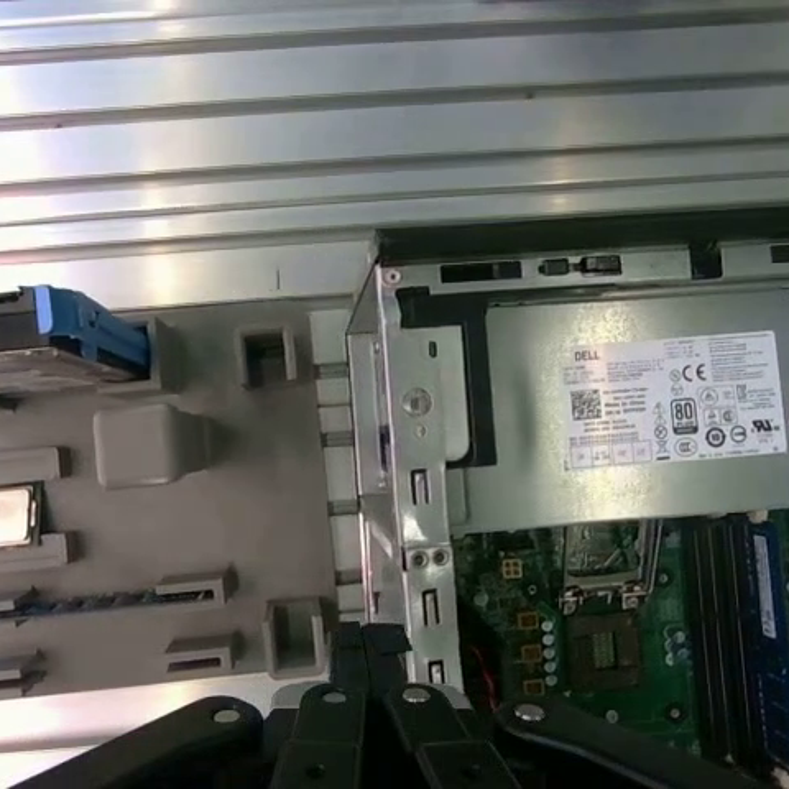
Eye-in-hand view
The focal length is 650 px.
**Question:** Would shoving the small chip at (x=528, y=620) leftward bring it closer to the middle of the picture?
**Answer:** Yes

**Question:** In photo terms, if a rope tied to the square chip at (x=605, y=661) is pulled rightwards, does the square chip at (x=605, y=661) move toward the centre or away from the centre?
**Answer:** Away from the centre

